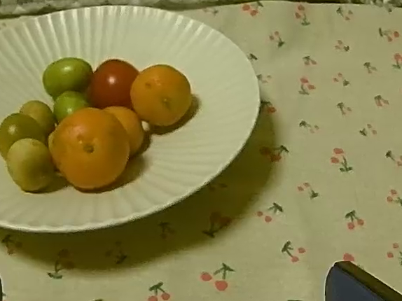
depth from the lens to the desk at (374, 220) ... 27.7 cm
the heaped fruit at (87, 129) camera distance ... 26.5 cm
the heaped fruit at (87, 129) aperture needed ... 4.1 cm
